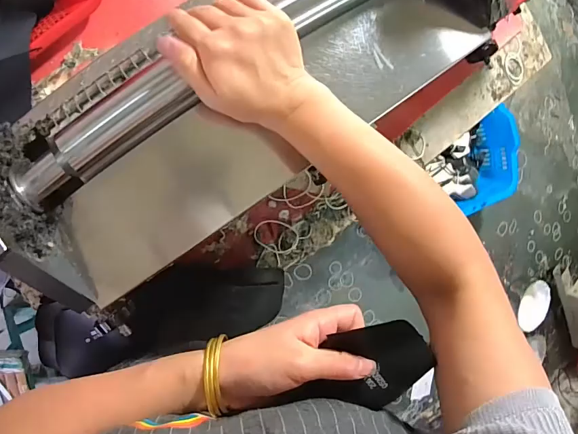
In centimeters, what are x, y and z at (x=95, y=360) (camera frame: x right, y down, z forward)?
(-25.5, 19.7, 49.6)

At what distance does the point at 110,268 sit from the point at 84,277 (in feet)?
0.707

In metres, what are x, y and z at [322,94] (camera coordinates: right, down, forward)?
(0.027, -0.093, 0.310)

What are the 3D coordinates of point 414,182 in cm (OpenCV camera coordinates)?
(9.5, -2.5, 30.3)

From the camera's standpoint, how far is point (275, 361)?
0.252 meters

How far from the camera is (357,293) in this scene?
4.639ft

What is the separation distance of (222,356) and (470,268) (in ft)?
0.613

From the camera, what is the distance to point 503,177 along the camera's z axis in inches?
51.43

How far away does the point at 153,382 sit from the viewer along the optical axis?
0.256 metres

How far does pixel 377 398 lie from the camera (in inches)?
11.46

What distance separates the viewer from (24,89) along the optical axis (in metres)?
0.435

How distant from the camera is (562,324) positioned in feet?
6.082

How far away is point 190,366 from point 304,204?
343mm

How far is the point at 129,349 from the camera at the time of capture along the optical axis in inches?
20.18

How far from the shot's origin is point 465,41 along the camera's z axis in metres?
0.404
